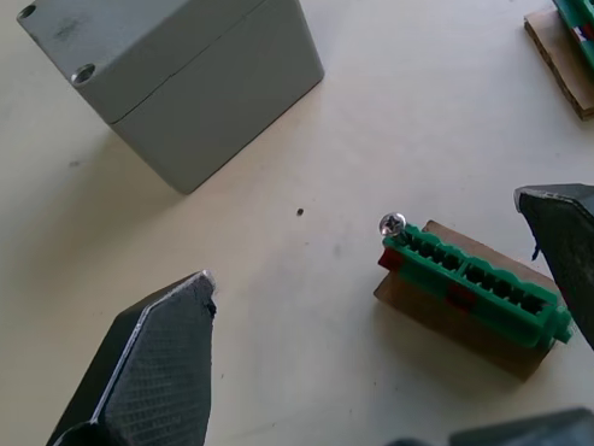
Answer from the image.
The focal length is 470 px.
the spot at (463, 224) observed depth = 0.146 m
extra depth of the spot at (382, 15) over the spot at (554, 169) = 0.055 m
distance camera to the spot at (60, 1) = 0.168 m
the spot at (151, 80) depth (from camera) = 0.155 m
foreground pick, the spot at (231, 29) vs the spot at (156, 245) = The spot at (231, 29)
